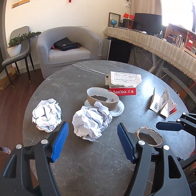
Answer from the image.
- Okay, the point at [85, 85] versus the crumpled white paper ball at pixel [92, 121]: which one's closer to the camera?
- The crumpled white paper ball at pixel [92, 121].
- Depth of the grey armchair at pixel [66, 47] from the viewer?
- 938mm.
- Find the real distance, not the image one, between the cloth-covered counter at pixel [161, 43] and the round grey table at pixel [70, 84].
- 910mm.
- Say the depth of the torn SanDisk package at pixel [124, 82].
- 192mm.
- Work out how far the point at [70, 26] is from the camera's viewpoint.
- 1049mm.
- Report the depth value at the point at [131, 132].
- 152mm.
